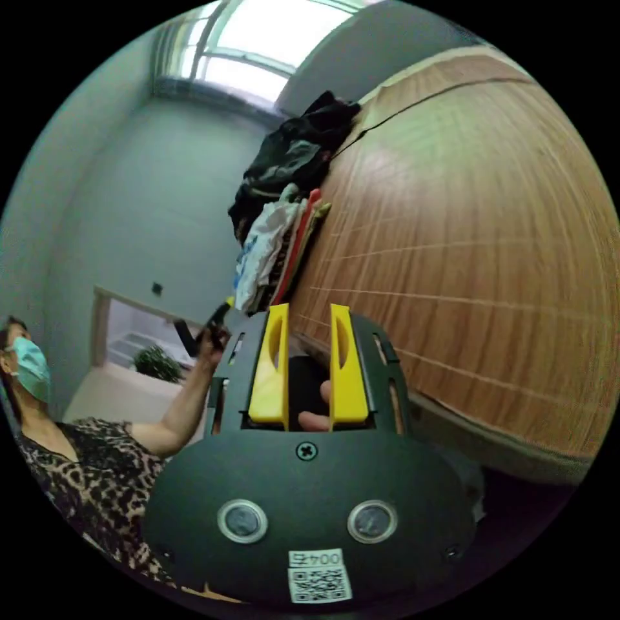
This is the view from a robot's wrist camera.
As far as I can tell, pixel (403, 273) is 224 mm from the camera.
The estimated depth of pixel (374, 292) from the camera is 263 mm.
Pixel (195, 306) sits 1730 mm from the camera.
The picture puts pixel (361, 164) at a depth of 434 mm.
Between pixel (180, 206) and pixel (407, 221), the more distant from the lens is pixel (180, 206).
